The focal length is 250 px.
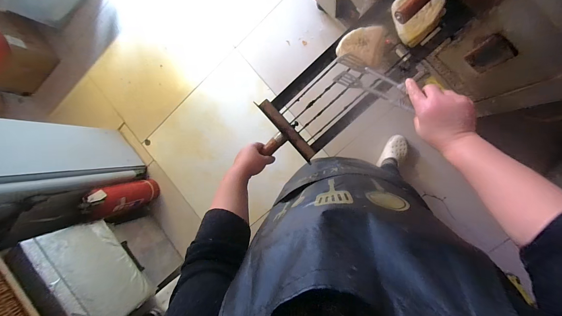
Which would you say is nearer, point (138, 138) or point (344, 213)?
point (344, 213)

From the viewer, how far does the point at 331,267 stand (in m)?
0.191

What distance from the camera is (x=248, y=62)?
4.546 feet

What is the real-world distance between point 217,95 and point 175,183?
589 mm

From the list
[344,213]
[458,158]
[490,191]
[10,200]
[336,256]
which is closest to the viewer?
[336,256]

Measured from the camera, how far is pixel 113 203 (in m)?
1.282

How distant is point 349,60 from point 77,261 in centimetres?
124.5

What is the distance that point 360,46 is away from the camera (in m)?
0.577

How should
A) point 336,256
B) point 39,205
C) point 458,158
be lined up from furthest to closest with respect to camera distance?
point 39,205 > point 458,158 > point 336,256

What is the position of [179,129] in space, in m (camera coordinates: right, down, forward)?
(-0.630, -0.176, 1.544)

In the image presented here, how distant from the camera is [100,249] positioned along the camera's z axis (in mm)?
1102

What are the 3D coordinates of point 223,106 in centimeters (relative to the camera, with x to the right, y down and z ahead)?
(-34.5, -30.7, 148.8)

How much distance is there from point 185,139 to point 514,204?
4.955 ft

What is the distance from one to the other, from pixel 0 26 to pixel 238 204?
6.593ft

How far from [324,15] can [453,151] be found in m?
1.164

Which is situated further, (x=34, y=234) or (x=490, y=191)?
(x=34, y=234)

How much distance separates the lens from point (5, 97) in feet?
6.212

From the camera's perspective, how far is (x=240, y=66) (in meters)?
1.399

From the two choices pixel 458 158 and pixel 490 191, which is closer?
pixel 490 191

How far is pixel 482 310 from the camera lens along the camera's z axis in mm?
182

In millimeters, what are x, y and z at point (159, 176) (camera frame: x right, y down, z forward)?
(-768, 118, 1570)

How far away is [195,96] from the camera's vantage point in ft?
5.006

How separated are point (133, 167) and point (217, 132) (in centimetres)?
67.8
